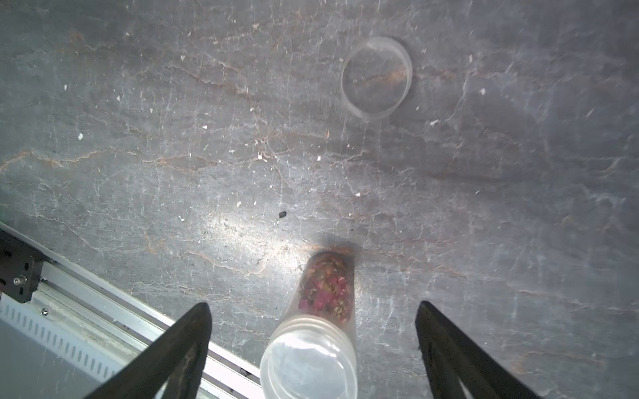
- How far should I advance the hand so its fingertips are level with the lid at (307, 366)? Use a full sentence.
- Moving straight along its axis, the tool tip reaches the level of the lid at (307, 366) after 0.9 centimeters.
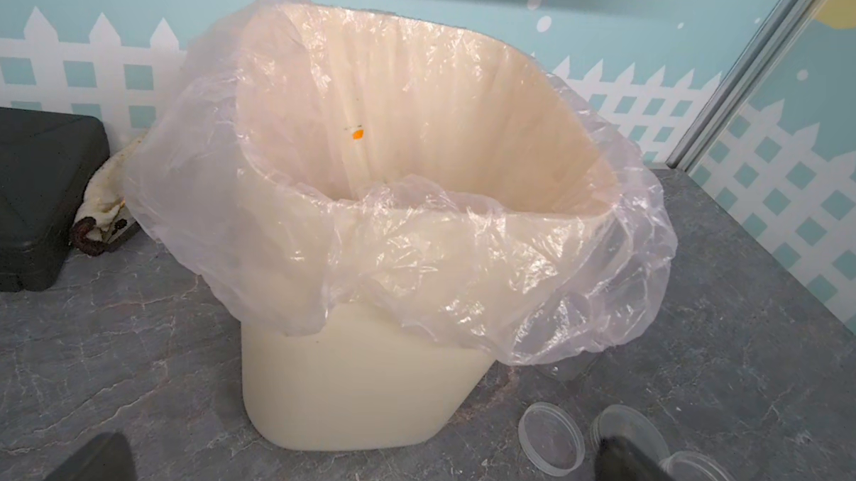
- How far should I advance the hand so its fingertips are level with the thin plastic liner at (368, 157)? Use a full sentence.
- Moving straight along its axis, the tool tip reaches the level of the thin plastic liner at (368, 157) after 32.9 centimeters.
